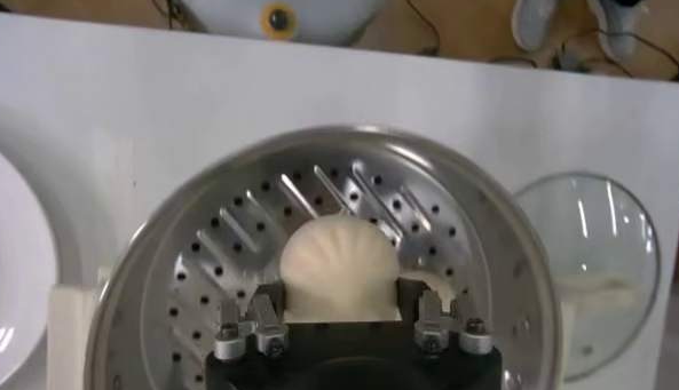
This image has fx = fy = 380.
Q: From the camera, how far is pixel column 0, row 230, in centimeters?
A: 37.1
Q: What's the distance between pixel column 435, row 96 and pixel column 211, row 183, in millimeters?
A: 327
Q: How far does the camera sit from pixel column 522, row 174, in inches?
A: 19.2
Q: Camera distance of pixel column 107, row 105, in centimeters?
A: 38.7
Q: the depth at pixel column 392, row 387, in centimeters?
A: 12.5
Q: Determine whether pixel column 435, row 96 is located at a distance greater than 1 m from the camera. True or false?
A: False
